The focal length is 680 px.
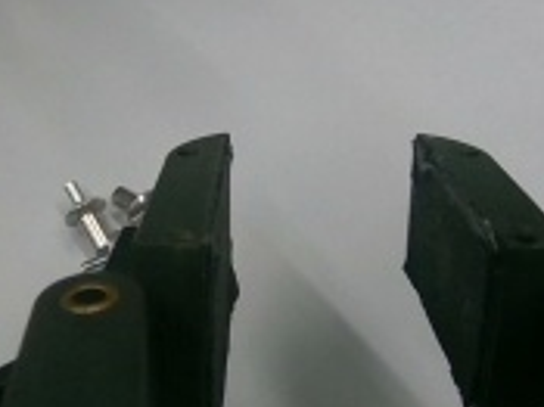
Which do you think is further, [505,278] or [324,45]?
[324,45]

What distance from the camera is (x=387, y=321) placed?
13.0 centimetres

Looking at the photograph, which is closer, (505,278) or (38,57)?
(505,278)

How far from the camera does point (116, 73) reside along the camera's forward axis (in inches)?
6.75

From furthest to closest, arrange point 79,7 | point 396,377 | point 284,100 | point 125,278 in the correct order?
point 79,7 → point 284,100 → point 396,377 → point 125,278

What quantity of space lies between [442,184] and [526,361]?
0.023 meters

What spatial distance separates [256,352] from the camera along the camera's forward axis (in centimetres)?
12.9

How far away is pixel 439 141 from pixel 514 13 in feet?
0.322

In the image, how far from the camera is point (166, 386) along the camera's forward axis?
0.243 ft

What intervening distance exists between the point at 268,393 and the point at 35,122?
0.088m

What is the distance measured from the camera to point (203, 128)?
0.159 meters

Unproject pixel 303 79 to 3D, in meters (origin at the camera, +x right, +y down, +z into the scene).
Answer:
(0.008, -0.031, 0.166)

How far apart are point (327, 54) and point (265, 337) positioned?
7.6 cm

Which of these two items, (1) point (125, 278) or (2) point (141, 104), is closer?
(1) point (125, 278)

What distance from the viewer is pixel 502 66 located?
0.537ft

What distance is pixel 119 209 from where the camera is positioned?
14.7 centimetres

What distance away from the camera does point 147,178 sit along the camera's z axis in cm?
15.2

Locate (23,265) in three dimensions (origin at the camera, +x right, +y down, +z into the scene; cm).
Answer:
(-5.2, 1.3, 14.2)

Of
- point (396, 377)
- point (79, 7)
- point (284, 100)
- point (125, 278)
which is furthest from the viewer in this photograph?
point (79, 7)

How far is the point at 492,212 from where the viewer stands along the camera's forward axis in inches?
2.97

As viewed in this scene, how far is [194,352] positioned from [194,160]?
28 mm

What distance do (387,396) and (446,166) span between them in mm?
53

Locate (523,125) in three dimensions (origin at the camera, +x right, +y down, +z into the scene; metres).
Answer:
(0.057, -0.018, 0.153)
